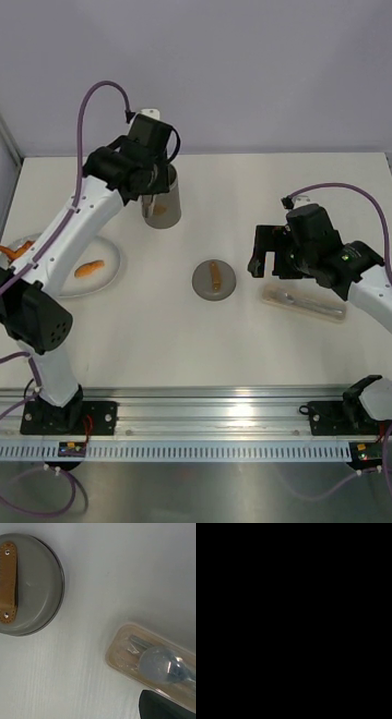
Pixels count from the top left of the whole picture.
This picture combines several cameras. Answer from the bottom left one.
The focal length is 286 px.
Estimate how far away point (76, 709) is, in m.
0.319
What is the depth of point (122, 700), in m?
0.301
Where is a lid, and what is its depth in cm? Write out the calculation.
Location: (38, 583)
Edges: (16, 533), (16, 636)
Apparent span = 636 - 533 = 103 px
Actual span ~ 10.6 cm
Distance = focal length * actual span / apparent span = 286 * 10.6 / 103 = 29.4 cm
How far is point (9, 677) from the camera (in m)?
0.339
